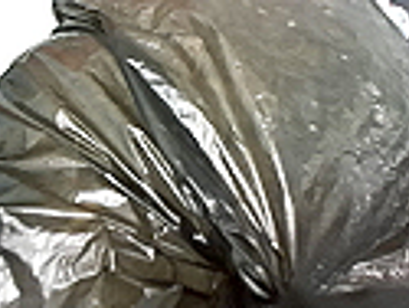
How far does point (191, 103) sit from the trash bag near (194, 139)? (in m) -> 0.015m or so.
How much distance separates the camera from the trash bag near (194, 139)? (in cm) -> Estimated at 12.1cm.
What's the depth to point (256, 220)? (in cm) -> Approximately 11.5cm.
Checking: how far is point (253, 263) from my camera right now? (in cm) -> I'd say 11.4cm.
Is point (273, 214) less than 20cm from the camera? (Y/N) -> Y
